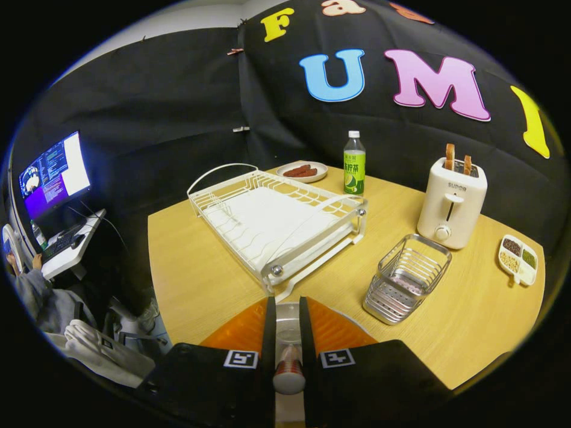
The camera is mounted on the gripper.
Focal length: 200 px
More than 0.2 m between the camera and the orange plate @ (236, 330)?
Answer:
no
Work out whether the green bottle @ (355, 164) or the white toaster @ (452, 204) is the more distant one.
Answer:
green bottle
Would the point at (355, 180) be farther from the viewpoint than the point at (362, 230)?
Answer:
yes
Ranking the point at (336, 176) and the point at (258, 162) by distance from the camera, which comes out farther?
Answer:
point at (258, 162)
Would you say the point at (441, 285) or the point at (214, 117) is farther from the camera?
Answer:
point at (214, 117)
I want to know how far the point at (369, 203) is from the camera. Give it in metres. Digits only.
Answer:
0.500
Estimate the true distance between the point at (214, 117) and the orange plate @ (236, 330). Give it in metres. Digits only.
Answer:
1.153
